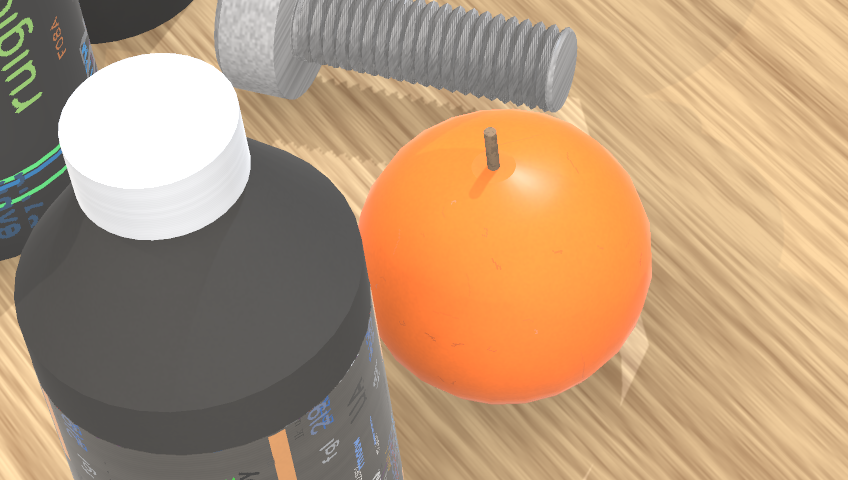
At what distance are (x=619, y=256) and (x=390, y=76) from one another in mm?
101

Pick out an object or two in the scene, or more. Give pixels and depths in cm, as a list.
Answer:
- bottle [200, 295]: 40.8 cm

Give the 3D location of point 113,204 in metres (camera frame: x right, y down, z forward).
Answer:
(-0.050, -0.006, 0.398)

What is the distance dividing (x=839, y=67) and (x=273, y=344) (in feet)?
0.674

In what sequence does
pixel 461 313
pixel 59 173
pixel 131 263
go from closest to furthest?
pixel 131 263 → pixel 461 313 → pixel 59 173

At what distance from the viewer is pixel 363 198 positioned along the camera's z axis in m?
0.557

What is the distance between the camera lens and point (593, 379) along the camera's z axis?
0.519m

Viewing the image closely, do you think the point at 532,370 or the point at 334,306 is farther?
the point at 532,370

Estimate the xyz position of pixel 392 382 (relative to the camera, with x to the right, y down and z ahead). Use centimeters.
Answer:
(-0.7, 3.0, 52.4)

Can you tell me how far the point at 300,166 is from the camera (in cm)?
43.6

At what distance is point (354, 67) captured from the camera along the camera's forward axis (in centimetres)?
56.3

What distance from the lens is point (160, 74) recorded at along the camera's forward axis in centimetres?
40.9

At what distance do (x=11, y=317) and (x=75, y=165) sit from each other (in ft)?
0.504

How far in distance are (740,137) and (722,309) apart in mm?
50

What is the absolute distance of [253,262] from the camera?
411 millimetres

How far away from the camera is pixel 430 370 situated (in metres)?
0.493

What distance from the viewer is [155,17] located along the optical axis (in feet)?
1.954
